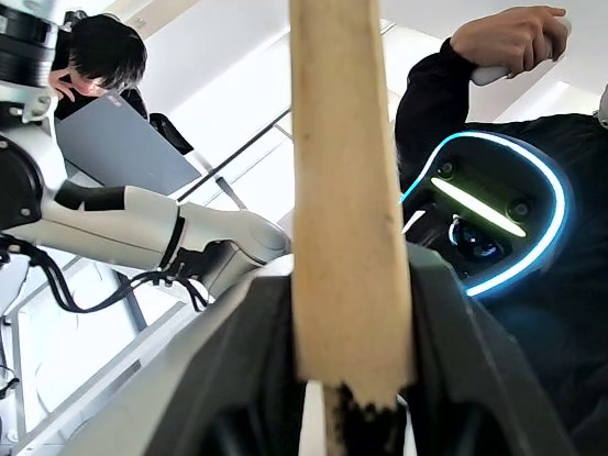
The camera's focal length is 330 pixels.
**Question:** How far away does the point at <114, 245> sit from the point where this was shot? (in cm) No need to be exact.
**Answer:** 31

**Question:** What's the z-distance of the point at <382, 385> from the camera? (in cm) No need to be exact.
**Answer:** 6

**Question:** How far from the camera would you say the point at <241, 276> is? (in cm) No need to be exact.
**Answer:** 33

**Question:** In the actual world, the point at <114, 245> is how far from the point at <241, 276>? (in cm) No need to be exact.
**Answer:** 11

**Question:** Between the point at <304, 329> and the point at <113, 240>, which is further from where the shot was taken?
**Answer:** point at <113, 240>

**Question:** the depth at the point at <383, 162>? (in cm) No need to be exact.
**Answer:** 7

